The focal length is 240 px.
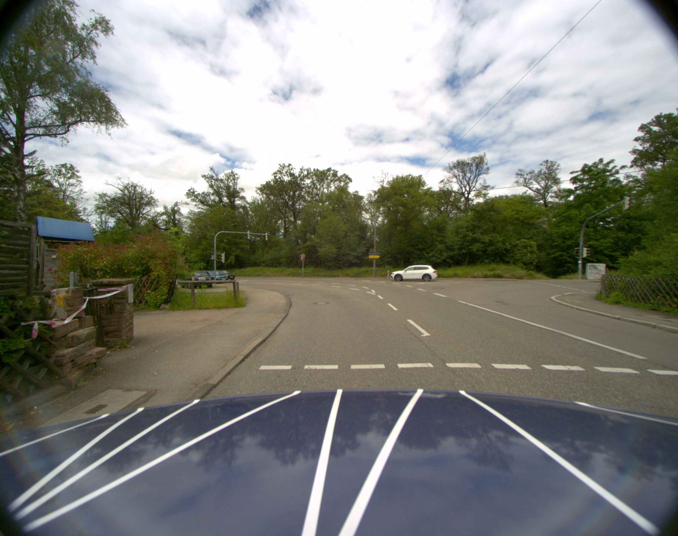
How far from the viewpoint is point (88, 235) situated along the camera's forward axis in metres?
8.89

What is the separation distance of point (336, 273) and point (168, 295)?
2622 cm

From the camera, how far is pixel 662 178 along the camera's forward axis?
34.7ft

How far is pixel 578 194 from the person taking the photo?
1123 inches

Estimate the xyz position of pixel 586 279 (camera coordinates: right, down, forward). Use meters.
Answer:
(23.35, 0.85, 22.63)

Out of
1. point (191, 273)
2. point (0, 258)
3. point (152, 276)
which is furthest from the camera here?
point (191, 273)

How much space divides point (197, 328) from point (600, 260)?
121 feet

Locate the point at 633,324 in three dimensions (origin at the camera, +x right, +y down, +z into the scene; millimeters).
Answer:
(8429, 1536, 6833)

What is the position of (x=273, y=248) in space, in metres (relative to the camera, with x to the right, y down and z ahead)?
(-15.55, -5.19, 55.78)

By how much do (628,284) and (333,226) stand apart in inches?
1167

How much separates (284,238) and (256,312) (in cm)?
5103

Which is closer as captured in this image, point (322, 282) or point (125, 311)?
point (125, 311)

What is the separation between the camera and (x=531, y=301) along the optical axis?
11.4 meters

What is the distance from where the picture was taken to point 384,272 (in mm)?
30308

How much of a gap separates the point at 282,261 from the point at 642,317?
143 ft

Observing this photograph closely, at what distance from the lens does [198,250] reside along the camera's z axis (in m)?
44.0

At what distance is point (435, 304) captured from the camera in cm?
1036

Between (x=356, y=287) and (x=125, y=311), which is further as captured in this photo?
(x=356, y=287)

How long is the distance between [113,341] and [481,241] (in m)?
31.6

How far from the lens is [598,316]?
7767mm

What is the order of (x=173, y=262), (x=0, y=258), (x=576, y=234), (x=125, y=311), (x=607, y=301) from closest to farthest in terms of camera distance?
(x=0, y=258)
(x=125, y=311)
(x=173, y=262)
(x=607, y=301)
(x=576, y=234)

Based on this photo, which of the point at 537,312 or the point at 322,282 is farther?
the point at 322,282

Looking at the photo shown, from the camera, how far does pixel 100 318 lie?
158 inches
